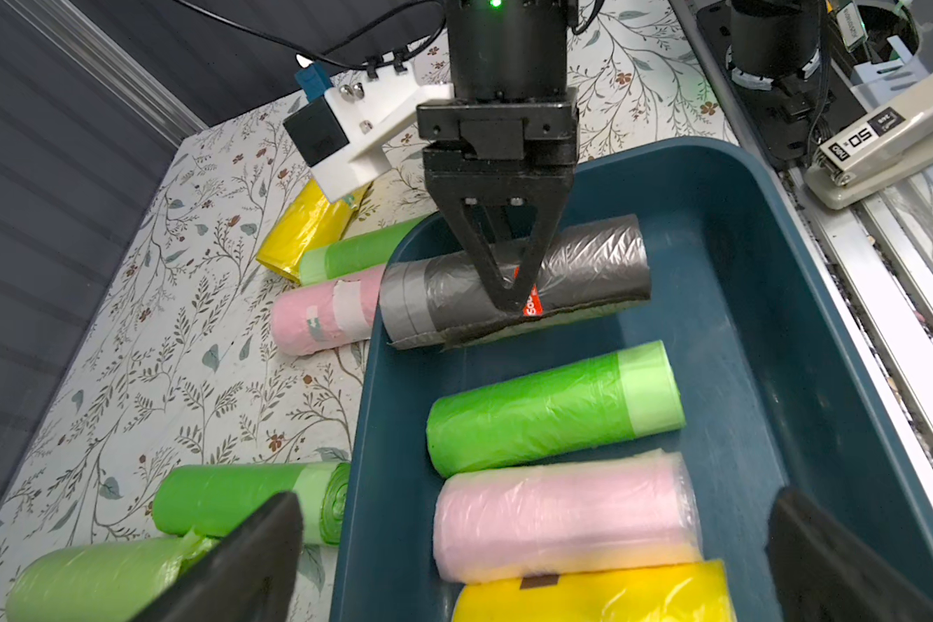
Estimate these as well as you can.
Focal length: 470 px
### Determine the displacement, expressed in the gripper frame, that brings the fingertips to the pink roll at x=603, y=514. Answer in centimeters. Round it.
Right: 3 centimeters; down: 11 centimeters; forward: 8 centimeters.

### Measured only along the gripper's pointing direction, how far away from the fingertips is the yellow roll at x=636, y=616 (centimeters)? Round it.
5 centimeters.

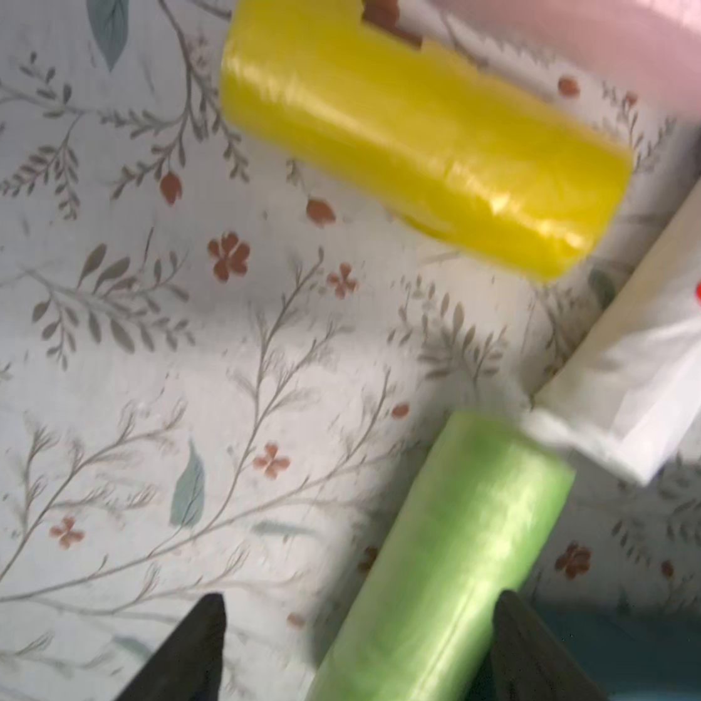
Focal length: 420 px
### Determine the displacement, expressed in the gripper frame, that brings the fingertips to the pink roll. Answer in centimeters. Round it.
Right: 11 centimeters; up: 11 centimeters; forward: 11 centimeters.

